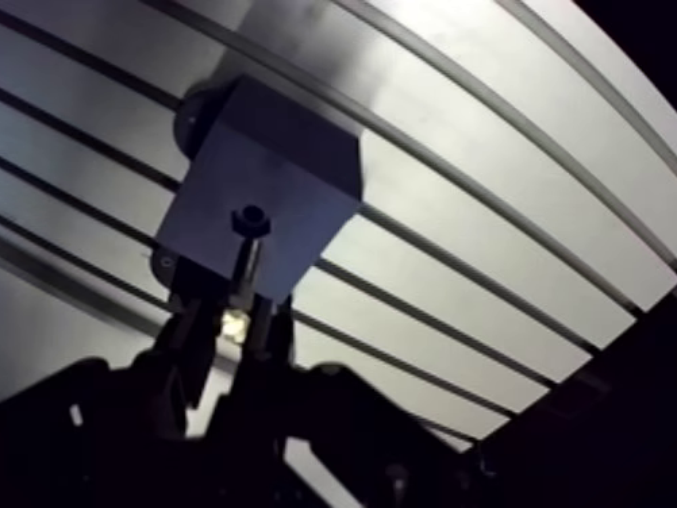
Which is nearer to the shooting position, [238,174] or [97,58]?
[238,174]

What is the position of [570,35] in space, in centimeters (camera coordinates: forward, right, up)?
(24.3, 12.6, 11.9)

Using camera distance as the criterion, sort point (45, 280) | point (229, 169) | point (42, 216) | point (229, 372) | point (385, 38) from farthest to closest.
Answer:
point (229, 372) → point (45, 280) → point (42, 216) → point (385, 38) → point (229, 169)

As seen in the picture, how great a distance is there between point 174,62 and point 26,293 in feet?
0.730

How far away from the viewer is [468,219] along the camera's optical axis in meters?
0.316

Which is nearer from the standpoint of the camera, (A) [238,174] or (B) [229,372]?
(A) [238,174]

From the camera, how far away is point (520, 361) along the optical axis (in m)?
0.392

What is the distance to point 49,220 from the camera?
32.5 centimetres

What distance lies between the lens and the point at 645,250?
0.324m

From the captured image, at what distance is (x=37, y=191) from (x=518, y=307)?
1.152ft

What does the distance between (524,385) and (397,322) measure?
13.9 cm

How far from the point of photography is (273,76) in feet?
0.874

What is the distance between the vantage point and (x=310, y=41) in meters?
0.254

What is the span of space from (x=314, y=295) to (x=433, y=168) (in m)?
0.122

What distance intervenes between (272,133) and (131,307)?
21.4 cm

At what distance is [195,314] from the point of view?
6.20 inches

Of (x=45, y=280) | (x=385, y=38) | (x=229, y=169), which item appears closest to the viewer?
(x=229, y=169)

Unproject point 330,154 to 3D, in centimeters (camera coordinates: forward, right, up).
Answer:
(25.0, -0.4, 4.8)

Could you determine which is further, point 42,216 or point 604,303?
point 604,303

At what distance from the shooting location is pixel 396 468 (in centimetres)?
9.8

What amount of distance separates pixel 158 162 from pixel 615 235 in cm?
30.2

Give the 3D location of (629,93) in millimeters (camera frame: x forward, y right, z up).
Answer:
(259, 171, 95)

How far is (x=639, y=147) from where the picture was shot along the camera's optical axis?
0.279 meters
